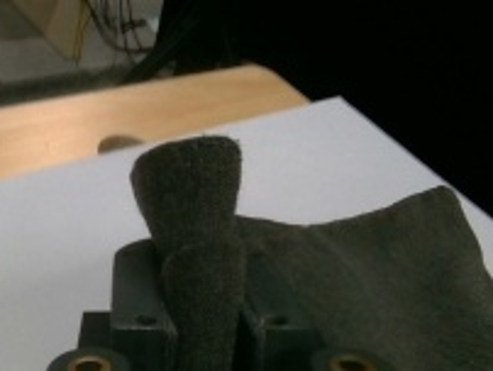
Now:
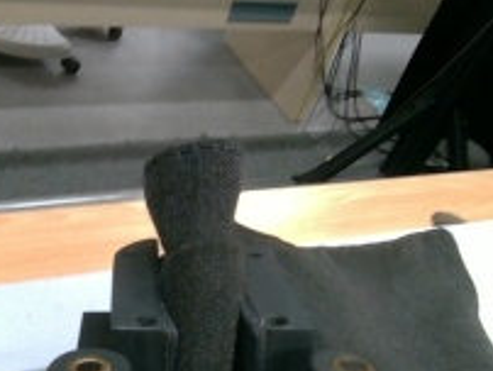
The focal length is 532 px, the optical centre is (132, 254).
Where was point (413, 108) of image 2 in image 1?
[181, 30]
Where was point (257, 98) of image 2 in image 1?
[28, 37]
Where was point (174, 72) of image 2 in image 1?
out of view
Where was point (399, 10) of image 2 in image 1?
out of view
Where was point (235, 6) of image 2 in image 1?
out of view
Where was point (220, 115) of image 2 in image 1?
out of view
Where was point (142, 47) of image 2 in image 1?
out of view
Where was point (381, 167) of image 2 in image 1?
hidden
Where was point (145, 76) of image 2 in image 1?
out of view
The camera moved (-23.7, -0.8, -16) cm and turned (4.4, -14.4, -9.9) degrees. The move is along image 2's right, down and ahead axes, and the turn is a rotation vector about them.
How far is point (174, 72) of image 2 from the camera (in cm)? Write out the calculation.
Same point in image 1: out of view, so can't triangulate
Estimated depth ≈ 193.4 cm
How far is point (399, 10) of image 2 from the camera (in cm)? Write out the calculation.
Same point in image 1: out of view, so can't triangulate
Estimated depth ≈ 161.0 cm
